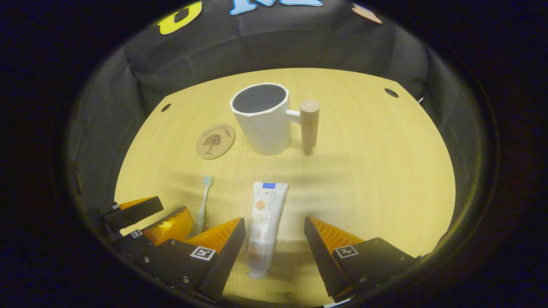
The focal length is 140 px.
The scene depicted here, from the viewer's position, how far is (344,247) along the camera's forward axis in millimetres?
70

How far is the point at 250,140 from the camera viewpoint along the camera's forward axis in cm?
21.0

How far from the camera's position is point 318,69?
383mm

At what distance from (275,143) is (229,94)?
0.907 feet

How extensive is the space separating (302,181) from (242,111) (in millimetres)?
148

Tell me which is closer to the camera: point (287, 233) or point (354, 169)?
point (287, 233)

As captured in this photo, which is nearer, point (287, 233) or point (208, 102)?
point (287, 233)

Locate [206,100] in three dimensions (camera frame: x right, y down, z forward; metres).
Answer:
(-0.198, -0.237, 0.361)

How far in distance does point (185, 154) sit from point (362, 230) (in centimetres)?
37.1

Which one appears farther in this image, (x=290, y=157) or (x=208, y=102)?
(x=208, y=102)

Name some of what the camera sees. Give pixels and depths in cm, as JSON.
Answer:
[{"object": "wooden handle", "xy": [309, 124], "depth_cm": 15.3}, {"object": "white cup", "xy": [262, 117], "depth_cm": 15.5}, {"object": "white toothpaste tube", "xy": [263, 225], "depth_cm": 17.5}, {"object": "toothbrush", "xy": [203, 204], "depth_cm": 21.1}]

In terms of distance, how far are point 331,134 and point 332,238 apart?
20.9 centimetres

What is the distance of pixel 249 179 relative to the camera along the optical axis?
0.224 m

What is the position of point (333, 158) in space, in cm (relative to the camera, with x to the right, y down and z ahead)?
(10.4, -1.6, 21.8)

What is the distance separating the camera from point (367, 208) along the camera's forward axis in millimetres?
171

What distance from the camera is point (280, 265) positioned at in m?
0.156

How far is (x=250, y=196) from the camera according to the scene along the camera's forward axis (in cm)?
21.1

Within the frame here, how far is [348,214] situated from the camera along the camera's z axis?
17.3 cm
